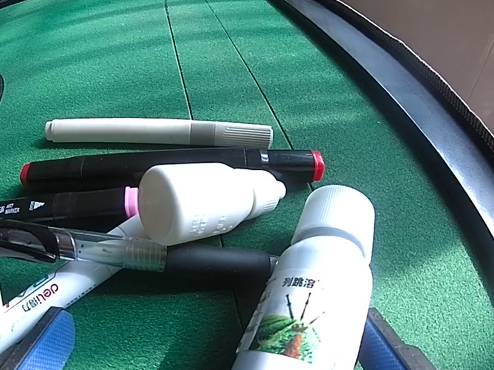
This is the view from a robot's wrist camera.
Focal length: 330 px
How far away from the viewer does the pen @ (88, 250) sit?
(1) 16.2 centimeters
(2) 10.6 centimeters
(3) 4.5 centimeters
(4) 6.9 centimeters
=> 2
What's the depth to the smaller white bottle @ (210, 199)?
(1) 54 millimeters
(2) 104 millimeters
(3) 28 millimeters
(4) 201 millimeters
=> 2
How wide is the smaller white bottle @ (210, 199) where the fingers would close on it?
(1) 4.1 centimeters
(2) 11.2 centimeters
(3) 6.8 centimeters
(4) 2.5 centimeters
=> 4
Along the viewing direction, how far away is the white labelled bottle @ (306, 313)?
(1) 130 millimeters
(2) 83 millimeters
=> 2
